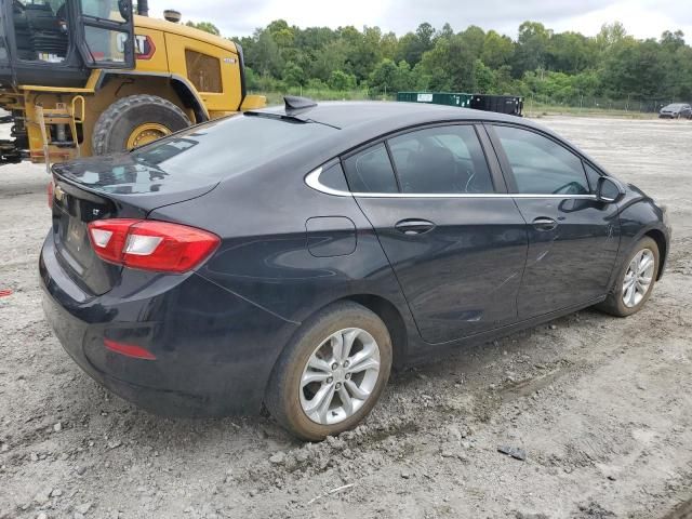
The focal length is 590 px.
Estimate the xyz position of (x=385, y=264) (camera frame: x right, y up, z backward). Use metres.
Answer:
(0.19, -0.02, -2.77)

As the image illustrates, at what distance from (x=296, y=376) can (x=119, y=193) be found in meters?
1.11

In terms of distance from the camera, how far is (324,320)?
262 cm

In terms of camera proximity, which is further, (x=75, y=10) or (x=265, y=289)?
(x=75, y=10)

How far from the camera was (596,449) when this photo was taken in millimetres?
2902

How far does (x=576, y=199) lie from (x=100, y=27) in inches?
264

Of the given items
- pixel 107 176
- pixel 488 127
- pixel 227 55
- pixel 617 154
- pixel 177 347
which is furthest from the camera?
pixel 617 154

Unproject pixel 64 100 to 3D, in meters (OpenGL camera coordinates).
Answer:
(-3.73, 2.11, -7.74)

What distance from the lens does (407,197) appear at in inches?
117

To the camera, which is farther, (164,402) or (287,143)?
(287,143)

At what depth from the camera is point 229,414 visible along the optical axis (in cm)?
256

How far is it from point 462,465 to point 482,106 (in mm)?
25931

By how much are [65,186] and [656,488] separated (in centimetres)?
308

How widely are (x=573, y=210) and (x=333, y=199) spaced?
6.10ft

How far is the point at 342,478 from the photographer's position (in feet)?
8.56

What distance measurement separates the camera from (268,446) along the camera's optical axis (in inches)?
111

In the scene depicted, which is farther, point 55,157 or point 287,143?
point 55,157

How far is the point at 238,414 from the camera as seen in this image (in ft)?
8.50

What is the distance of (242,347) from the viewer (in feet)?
7.95

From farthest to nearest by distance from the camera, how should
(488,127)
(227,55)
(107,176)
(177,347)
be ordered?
(227,55) → (488,127) → (107,176) → (177,347)

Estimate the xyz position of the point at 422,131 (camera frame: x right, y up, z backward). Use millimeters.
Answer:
(417, 702, -3205)

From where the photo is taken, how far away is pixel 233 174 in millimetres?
2660

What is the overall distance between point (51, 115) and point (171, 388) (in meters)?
6.41
